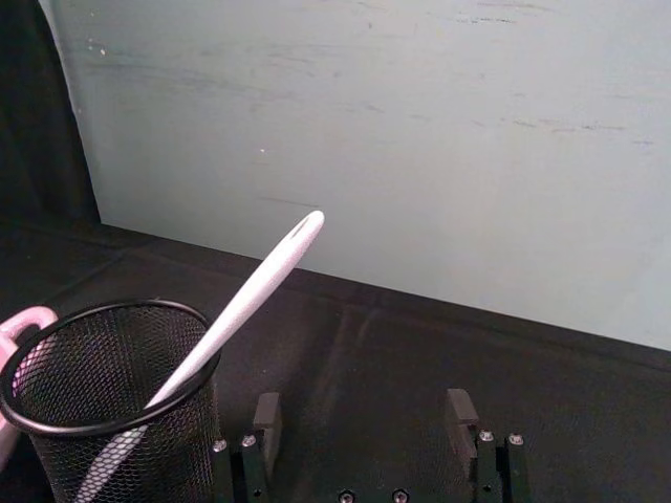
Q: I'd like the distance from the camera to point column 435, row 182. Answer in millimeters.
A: 684 mm
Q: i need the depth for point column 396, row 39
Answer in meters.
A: 0.607 m
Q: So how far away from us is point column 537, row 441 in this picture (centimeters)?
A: 28.4 cm
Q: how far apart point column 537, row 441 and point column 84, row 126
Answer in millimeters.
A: 959 mm
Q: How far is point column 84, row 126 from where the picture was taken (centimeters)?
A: 85.3 cm
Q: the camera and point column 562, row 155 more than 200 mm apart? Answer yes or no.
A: Yes
